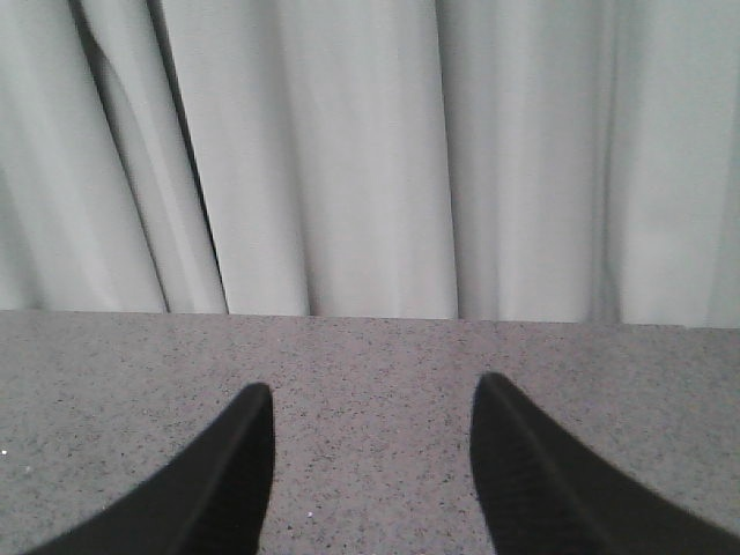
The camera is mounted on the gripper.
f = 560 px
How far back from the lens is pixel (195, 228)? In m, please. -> 0.620
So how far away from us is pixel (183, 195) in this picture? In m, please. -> 0.603
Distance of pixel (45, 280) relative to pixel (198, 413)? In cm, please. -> 33.5
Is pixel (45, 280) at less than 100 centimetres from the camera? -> Yes.
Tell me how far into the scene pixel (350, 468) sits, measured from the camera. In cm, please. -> 43.7
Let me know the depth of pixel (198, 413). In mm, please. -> 508
